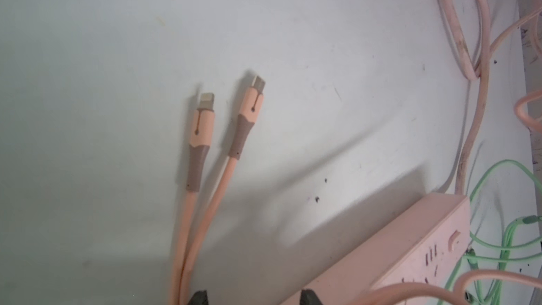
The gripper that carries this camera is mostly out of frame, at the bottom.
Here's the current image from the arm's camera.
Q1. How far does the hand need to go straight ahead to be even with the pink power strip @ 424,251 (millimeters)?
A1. 47

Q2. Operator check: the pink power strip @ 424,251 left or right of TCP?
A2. right

